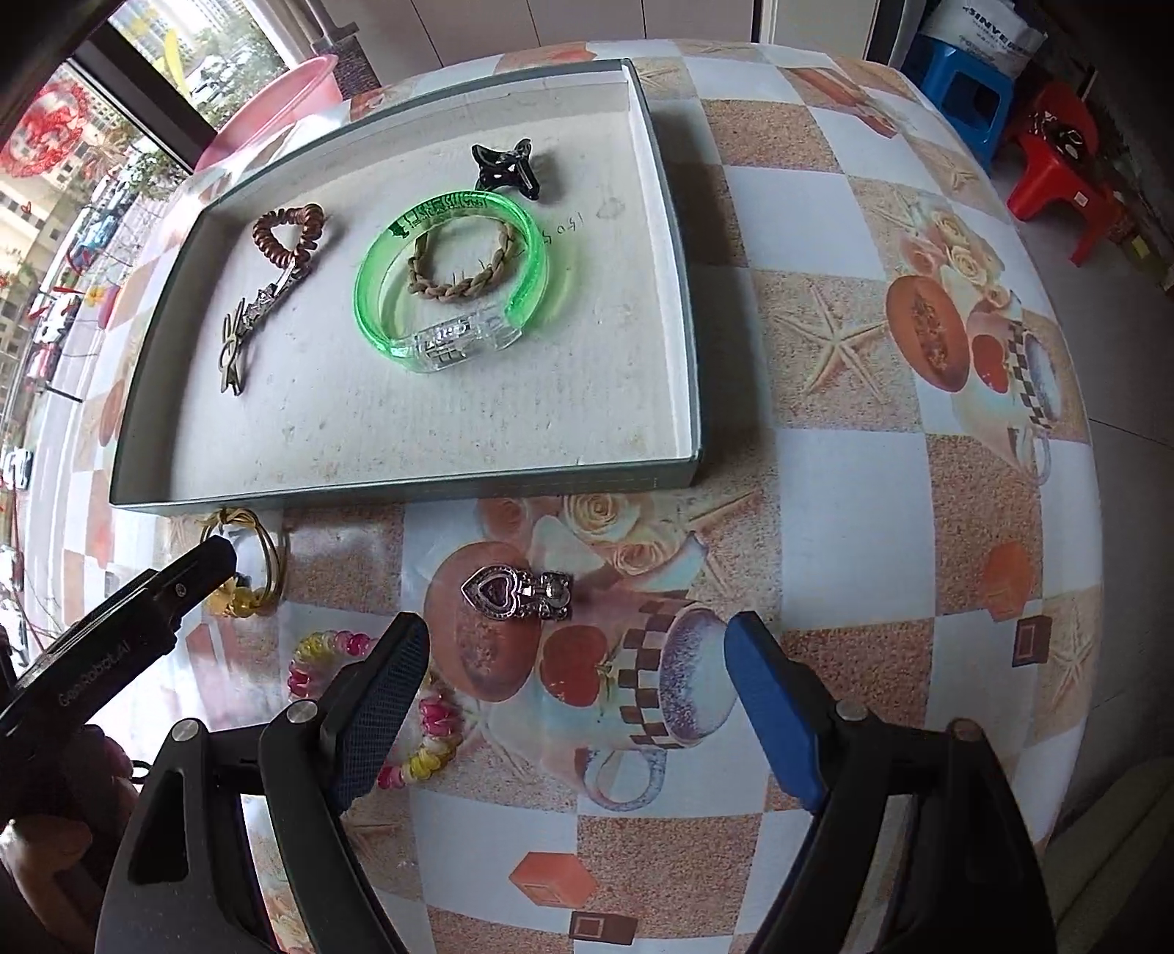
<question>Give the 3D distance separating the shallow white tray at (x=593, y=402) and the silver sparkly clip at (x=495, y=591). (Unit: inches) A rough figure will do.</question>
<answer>It comes to 3 in.</answer>
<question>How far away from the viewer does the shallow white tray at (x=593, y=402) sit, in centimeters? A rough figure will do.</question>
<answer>It's about 14 cm away.</answer>
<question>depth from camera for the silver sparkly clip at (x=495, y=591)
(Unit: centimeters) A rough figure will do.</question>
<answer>Maybe 14 cm.</answer>
